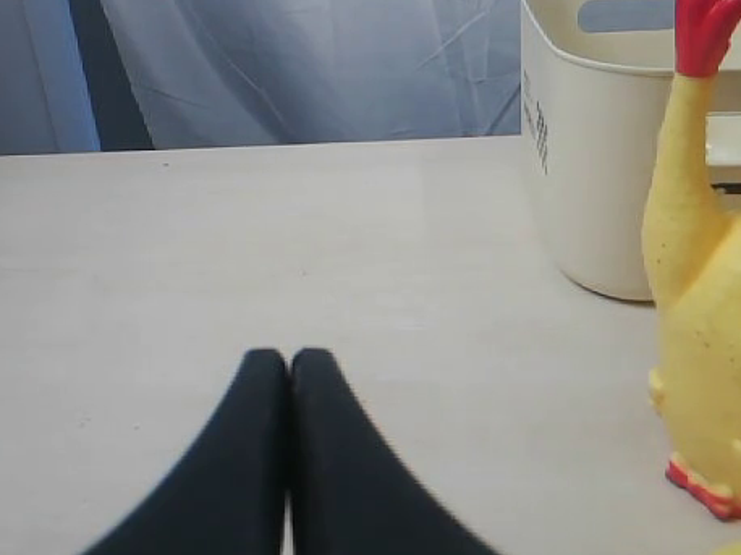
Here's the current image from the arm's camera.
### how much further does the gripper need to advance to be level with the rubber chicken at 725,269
16.1 cm

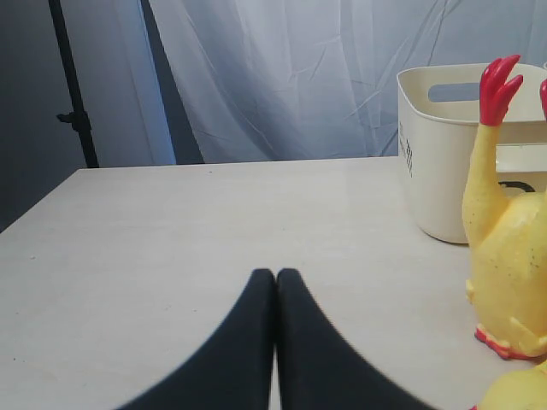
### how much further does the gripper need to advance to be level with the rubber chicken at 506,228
16.0 cm

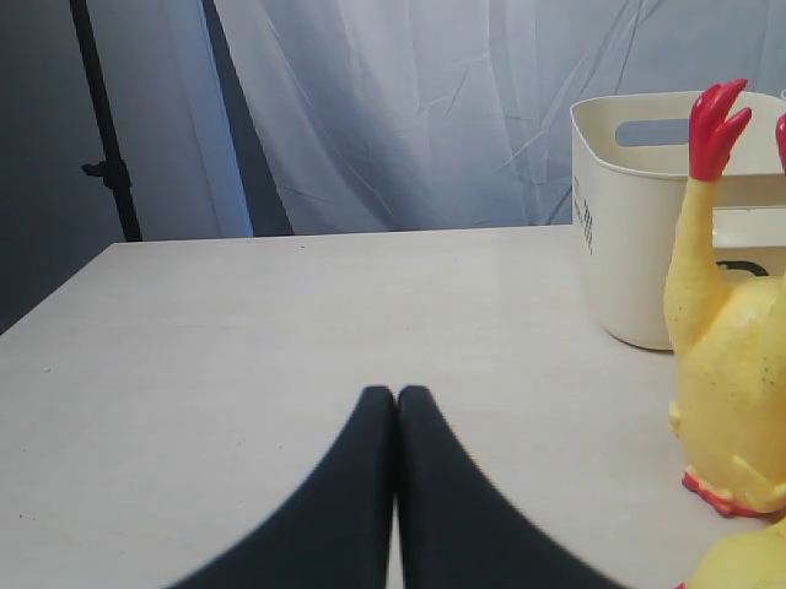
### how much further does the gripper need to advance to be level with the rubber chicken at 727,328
16.0 cm

